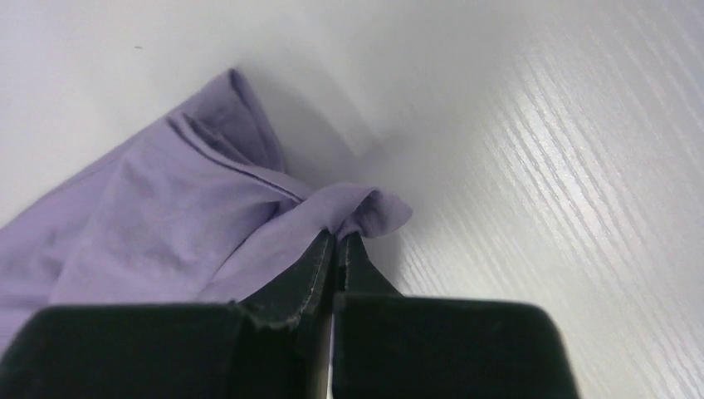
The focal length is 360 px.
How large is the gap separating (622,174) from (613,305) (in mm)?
56

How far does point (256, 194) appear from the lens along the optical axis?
170 millimetres

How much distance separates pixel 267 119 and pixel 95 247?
0.432 ft

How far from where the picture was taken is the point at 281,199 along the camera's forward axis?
16.9 cm

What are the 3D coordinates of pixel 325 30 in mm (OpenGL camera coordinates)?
(-10, 72, -153)

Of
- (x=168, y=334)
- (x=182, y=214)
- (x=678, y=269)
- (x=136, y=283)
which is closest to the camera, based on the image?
(x=168, y=334)

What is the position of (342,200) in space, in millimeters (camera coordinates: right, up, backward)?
(-2, -1, -148)

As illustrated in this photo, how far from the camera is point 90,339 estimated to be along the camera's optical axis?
0.106ft

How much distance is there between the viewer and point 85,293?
21.8 centimetres

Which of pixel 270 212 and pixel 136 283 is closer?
pixel 270 212

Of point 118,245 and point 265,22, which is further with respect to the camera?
point 118,245

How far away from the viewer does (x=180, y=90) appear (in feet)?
0.606

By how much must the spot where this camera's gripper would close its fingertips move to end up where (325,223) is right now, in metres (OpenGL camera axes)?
(-0.004, 0.007, -0.001)

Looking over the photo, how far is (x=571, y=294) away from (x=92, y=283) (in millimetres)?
258

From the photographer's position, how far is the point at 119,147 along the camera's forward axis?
0.678ft

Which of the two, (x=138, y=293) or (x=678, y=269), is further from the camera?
(x=138, y=293)

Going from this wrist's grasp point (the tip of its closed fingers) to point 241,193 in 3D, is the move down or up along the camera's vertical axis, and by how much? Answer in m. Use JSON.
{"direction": "up", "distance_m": 0.020}

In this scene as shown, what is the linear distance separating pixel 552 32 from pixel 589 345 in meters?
0.132

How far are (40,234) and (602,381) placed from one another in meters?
0.334

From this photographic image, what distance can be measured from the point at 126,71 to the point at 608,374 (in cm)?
28.0

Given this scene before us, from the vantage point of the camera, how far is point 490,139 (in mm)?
145

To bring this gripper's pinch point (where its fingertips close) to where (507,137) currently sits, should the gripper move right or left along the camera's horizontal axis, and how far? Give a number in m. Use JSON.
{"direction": "right", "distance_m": 0.070}

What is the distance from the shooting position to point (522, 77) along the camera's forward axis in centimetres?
13.5

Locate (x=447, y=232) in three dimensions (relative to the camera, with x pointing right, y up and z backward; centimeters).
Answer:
(4.5, -1.6, -16.1)

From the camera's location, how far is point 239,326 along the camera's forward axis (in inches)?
1.48

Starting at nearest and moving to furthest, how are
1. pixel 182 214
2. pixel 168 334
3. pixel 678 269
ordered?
pixel 168 334 < pixel 678 269 < pixel 182 214

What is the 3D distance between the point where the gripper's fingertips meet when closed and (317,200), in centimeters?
1.8
